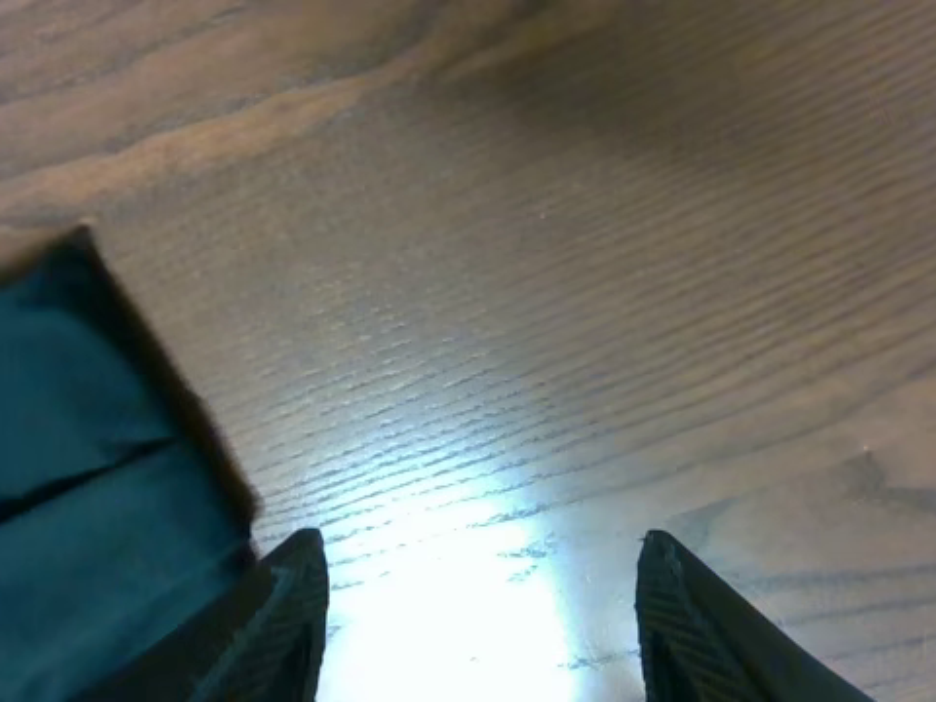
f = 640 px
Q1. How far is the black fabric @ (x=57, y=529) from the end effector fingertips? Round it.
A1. 22 cm in a straight line.

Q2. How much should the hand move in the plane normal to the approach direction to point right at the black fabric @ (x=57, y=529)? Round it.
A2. Move the gripper 16 cm left and 9 cm down.

